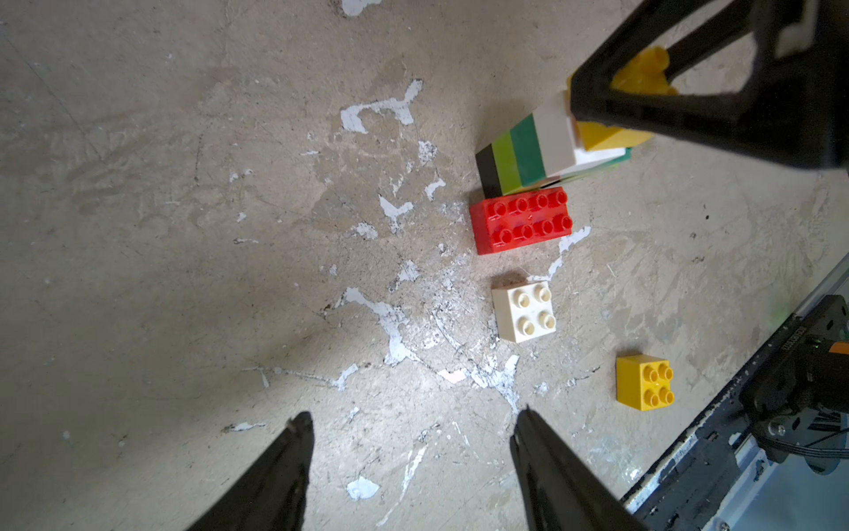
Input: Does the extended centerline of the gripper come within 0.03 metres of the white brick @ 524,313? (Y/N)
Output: N
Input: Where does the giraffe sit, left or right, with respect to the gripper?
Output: right
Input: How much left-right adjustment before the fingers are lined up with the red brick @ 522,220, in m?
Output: right by 0.065
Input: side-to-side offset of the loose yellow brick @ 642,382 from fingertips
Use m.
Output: right by 0.161
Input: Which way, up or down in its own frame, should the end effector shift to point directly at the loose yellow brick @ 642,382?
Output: down
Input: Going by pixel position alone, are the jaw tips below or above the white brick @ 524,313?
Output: below
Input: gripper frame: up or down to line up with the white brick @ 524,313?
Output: down
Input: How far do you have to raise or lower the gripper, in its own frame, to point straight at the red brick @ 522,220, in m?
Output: up by 0.023
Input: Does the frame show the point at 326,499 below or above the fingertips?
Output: below
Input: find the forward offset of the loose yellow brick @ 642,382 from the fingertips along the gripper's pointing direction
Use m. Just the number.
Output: 0.093
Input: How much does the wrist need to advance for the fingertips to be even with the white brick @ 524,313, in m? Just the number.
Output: 0.091
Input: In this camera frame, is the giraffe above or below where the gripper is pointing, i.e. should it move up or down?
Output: up
